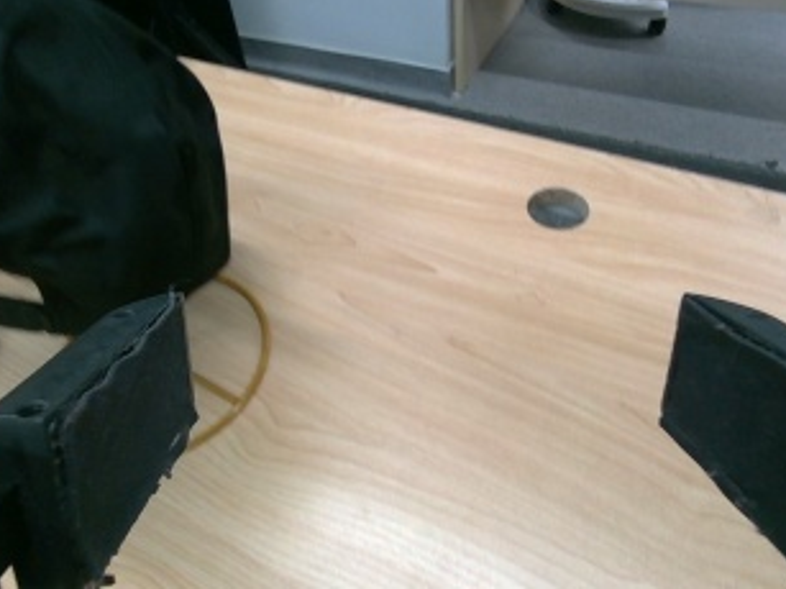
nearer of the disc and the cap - The cap.
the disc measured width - 5 cm.
